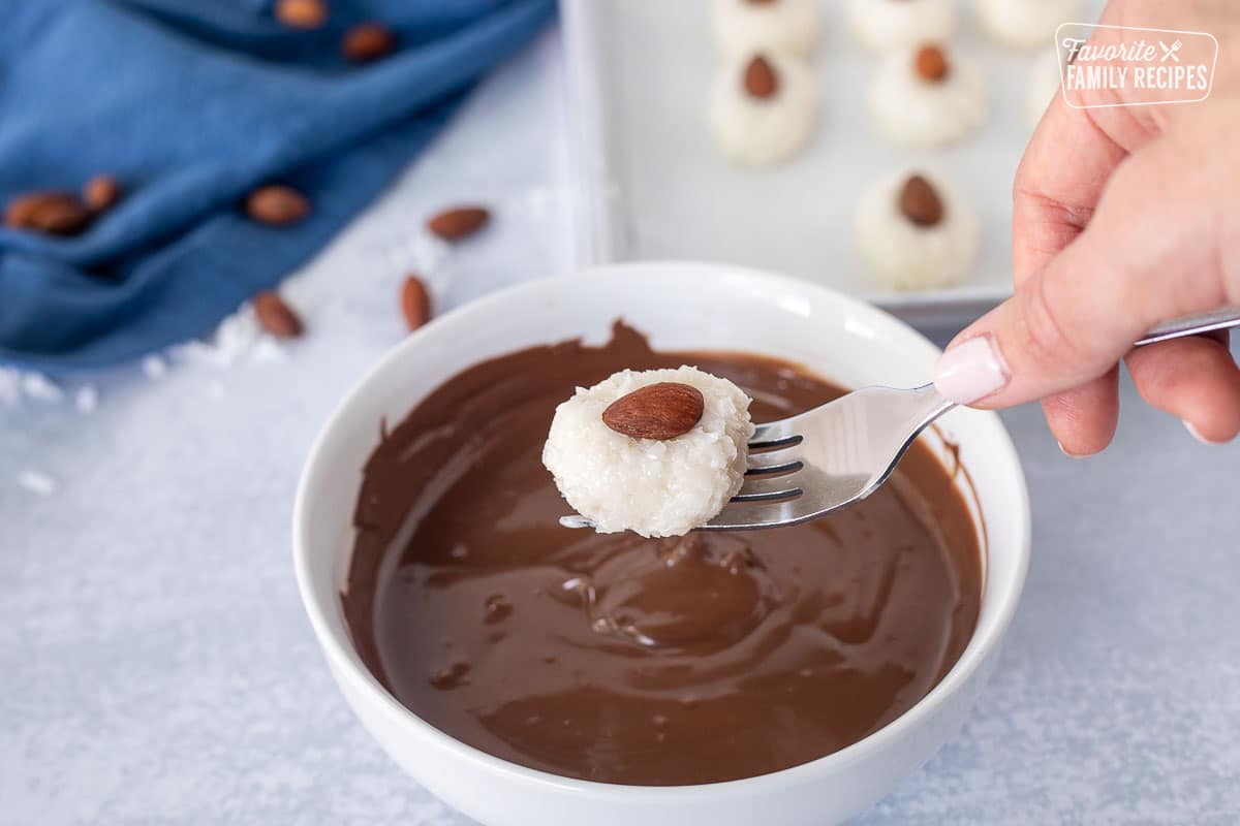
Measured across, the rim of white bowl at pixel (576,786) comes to 6.2 inches.
